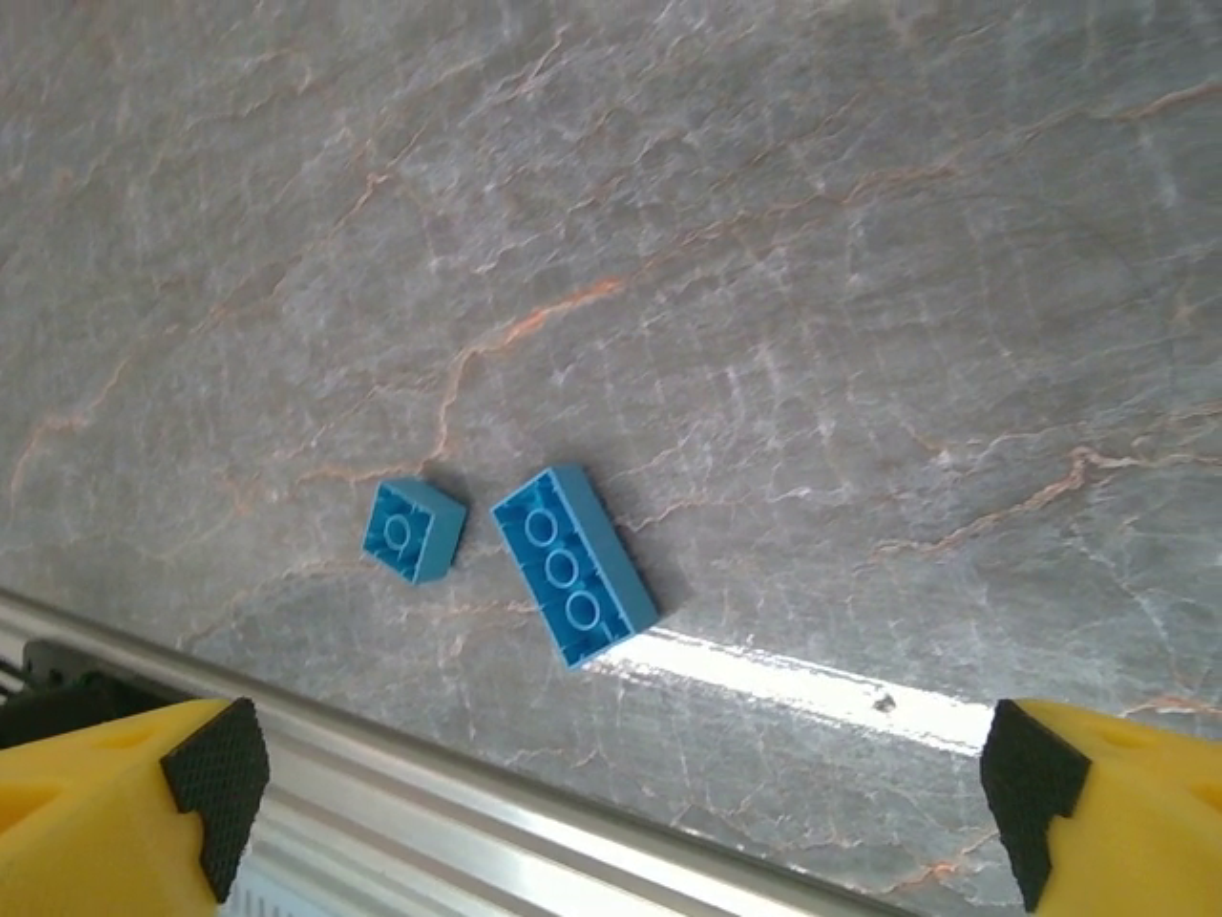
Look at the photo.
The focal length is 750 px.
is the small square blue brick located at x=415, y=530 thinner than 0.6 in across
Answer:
no
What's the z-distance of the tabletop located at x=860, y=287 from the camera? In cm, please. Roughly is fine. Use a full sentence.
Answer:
The tabletop located at x=860, y=287 has a depth from the camera of 23 cm.
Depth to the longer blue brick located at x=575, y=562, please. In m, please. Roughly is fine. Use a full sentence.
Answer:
In this image, the depth of the longer blue brick located at x=575, y=562 is roughly 0.25 m.
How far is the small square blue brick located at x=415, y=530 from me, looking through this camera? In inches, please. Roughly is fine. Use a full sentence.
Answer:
The depth of the small square blue brick located at x=415, y=530 is 12 in.
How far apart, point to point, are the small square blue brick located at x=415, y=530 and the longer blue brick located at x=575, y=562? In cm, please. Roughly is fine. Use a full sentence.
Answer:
Measured in 3D, the distance from the small square blue brick located at x=415, y=530 to the longer blue brick located at x=575, y=562 is 8 cm.
